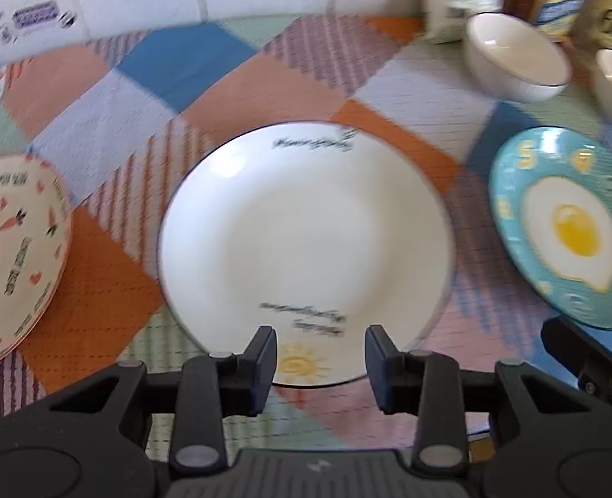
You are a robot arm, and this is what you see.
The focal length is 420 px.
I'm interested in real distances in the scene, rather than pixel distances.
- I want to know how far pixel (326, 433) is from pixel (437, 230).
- A straight line from pixel (326, 433) to pixel (437, 230) would be 159mm long.
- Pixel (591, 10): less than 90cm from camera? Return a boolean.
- True
